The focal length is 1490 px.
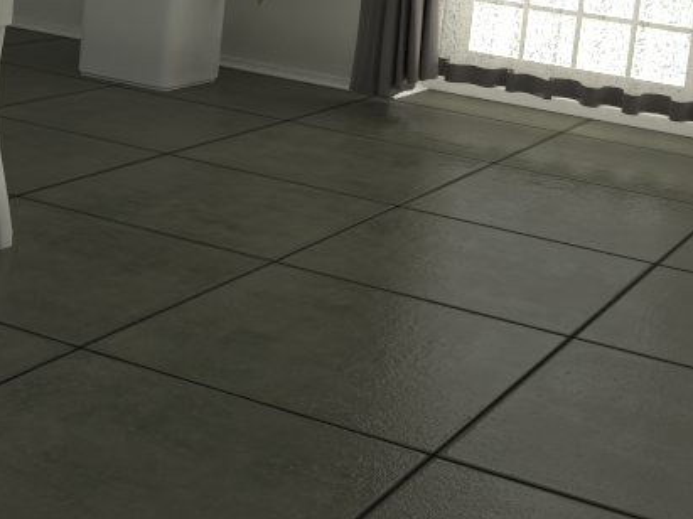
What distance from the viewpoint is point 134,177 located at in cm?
335

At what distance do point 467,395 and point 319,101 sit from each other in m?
2.27

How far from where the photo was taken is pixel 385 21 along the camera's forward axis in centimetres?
426

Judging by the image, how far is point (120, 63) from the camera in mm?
4398

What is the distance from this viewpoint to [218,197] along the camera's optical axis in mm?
3258

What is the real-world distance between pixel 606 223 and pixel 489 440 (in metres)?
1.36

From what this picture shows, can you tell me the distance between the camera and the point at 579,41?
435cm

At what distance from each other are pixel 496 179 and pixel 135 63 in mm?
1250

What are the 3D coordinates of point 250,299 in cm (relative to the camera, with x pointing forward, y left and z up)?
(263, 17, -7)

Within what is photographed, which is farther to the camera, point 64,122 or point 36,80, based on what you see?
point 36,80

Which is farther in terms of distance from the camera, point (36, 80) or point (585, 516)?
point (36, 80)

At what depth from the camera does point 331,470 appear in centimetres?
200

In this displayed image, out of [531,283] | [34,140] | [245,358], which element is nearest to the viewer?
[245,358]

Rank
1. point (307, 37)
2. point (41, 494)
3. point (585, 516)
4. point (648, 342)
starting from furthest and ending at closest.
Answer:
point (307, 37), point (648, 342), point (585, 516), point (41, 494)

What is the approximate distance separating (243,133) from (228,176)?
0.48 meters

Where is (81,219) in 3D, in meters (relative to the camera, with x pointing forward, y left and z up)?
(2.98, 0.53, 0.08)

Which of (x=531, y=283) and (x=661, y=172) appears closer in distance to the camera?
(x=531, y=283)

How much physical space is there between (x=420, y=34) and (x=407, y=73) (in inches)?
4.7

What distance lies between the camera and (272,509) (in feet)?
6.15

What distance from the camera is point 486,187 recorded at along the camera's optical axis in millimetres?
3625

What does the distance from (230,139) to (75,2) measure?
1.57 metres

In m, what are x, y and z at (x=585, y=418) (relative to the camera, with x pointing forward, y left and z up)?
(2.27, -0.35, -0.23)

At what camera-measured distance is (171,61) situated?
14.3 ft
